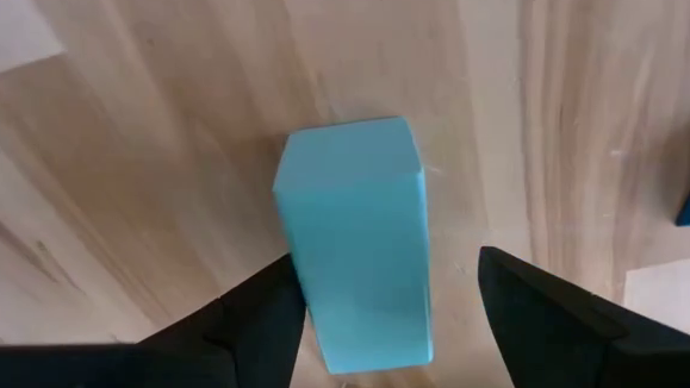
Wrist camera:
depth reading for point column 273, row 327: 76 millimetres
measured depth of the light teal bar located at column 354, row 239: 82 millimetres
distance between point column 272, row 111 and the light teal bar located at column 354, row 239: 42 millimetres
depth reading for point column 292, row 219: 80 millimetres
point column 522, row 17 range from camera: 89 millimetres
